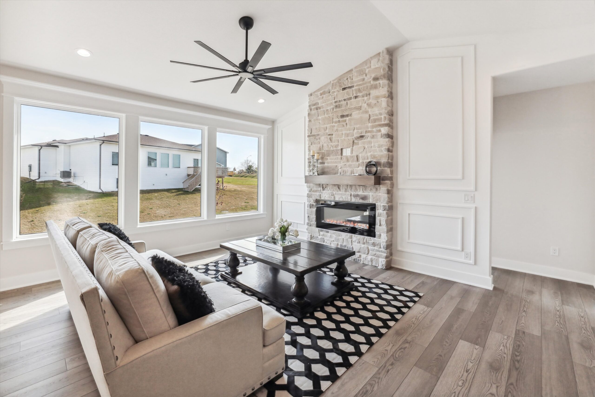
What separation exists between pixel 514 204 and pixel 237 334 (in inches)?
167

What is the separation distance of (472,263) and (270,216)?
3.96m

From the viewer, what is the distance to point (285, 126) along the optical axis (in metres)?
5.76

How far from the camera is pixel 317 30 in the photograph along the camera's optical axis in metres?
3.28

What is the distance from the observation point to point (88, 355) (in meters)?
1.52

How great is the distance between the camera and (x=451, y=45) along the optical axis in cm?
348

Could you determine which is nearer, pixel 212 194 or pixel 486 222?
pixel 486 222

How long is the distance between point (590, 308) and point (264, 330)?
3.34 metres

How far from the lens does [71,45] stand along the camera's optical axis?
2.89 meters

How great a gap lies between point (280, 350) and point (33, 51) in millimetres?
3948

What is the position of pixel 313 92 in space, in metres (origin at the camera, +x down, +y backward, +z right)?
(-1.92, -4.91, 0.29)

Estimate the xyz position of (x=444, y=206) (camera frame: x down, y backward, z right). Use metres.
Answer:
(0.11, -3.58, 1.95)

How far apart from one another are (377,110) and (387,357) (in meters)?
3.24

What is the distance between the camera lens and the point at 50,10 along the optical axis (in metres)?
2.42

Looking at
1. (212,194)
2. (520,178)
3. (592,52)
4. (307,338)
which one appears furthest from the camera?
(212,194)

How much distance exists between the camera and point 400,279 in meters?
3.53

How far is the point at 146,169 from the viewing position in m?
4.36

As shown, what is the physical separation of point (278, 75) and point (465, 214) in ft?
10.5

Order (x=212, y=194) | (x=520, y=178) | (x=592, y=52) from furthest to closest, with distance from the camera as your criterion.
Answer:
(x=212, y=194) > (x=520, y=178) > (x=592, y=52)

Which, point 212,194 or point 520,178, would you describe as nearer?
point 520,178

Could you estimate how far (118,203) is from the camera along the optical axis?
4.09 metres

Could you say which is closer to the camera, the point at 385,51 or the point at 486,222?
the point at 486,222

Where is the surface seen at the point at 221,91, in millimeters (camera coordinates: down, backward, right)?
(-1728, -4363, -1226)
